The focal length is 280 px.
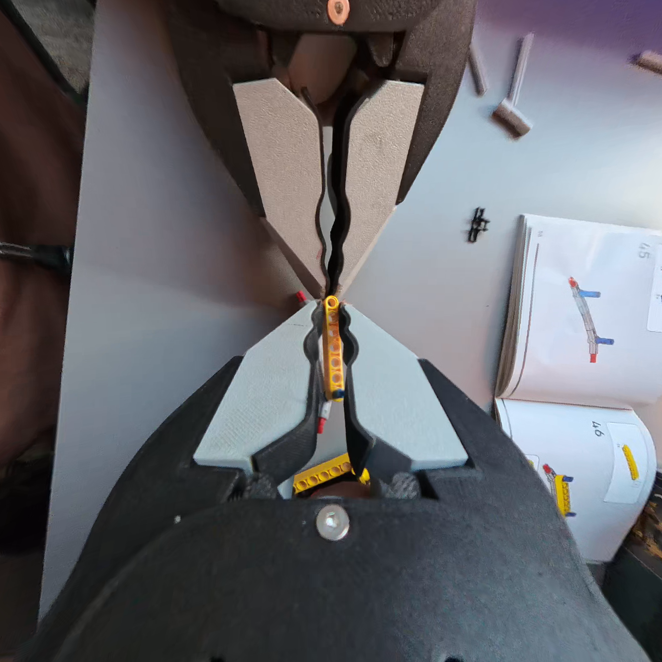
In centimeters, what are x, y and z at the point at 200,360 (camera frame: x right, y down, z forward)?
(-8.3, 1.9, 17.7)

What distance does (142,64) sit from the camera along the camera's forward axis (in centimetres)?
15.8

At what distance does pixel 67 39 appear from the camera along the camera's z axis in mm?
759

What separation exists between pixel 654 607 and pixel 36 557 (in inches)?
17.47

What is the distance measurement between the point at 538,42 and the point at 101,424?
35.8 centimetres

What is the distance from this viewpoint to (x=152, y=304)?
0.563 feet

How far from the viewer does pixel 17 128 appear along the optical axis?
173mm

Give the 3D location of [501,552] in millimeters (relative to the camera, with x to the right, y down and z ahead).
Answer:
(28, 37, 46)

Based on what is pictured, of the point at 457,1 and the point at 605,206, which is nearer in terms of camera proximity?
the point at 457,1

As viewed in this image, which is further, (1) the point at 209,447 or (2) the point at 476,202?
(2) the point at 476,202

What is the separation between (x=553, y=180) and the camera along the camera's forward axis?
17.7 centimetres

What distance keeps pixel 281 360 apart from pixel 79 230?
0.165 metres

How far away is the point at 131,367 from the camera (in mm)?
174

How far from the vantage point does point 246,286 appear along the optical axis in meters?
0.174

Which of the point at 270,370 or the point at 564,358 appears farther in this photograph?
the point at 564,358

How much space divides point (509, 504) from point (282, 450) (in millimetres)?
49

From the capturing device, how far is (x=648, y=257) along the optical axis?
6.79 inches

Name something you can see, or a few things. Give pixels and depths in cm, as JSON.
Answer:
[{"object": "open instruction booklet", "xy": [591, 322], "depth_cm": 17.3}, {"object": "yellow beam", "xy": [333, 352], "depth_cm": 14.4}, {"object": "grey table", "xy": [161, 286], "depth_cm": 17.1}]
